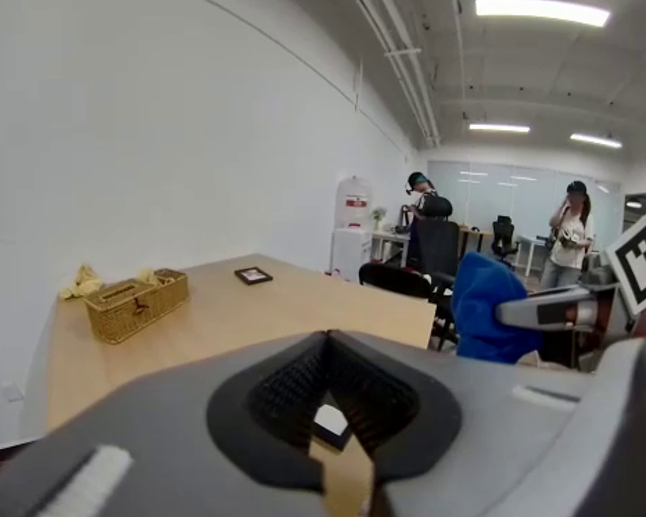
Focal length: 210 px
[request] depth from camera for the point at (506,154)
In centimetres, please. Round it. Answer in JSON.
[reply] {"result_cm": 352}
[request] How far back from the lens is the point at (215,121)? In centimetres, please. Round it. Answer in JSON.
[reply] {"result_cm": 82}
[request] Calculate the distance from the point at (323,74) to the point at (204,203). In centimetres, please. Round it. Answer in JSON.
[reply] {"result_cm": 147}
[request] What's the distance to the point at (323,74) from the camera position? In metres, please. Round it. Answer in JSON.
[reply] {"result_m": 1.35}
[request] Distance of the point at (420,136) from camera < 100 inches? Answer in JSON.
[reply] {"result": false}
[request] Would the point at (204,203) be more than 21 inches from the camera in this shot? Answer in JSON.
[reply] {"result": true}
